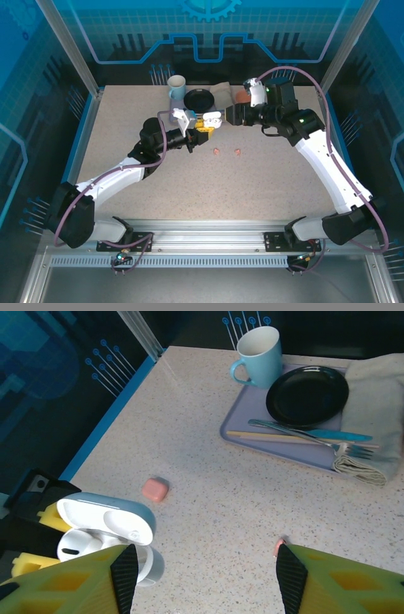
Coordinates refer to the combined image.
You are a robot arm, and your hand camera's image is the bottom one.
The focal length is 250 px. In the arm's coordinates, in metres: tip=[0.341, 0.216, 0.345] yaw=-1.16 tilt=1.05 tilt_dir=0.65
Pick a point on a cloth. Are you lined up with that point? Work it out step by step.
Cloth: pixel (372, 418)
Going straight down, the gripper lands at: (295, 598)
Error right in the image ≈ 0.174 m
Error up in the image ≈ 0.256 m
Image right, in the arm's axes = (cos(yaw), sin(yaw)) = (cos(-1.16), sin(-1.16)) = (0.399, -0.917)
Image up, in the arm's axes = (-sin(yaw), cos(yaw)) = (0.917, 0.399)
Move = error right * image right + error up * image up = 0.174 * (0.399, -0.917) + 0.256 * (0.917, 0.399) = (0.304, -0.057) m
Goal = tip + move = (0.341, 0.216) + (0.304, -0.057) = (0.645, 0.159) m
Length of the move = sqrt(0.304^2 + (-0.057)^2) = 0.309 m
Lined up (within 0.02 m)? 0.309 >= 0.02, so no
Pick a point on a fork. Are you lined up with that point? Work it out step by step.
Fork: pixel (296, 434)
Going straight down, the gripper lands at: (295, 598)
Error right in the image ≈ 0.053 m
Error up in the image ≈ 0.263 m
Image right, in the arm's axes = (cos(yaw), sin(yaw)) = (cos(-1.16), sin(-1.16)) = (0.399, -0.917)
Image up, in the arm's axes = (-sin(yaw), cos(yaw)) = (0.917, 0.399)
Move = error right * image right + error up * image up = 0.053 * (0.399, -0.917) + 0.263 * (0.917, 0.399) = (0.262, 0.056) m
Goal = tip + move = (0.341, 0.216) + (0.262, 0.056) = (0.603, 0.272) m
Length of the move = sqrt(0.262^2 + 0.056^2) = 0.268 m
Lined up (within 0.02 m)? 0.268 >= 0.02, so no
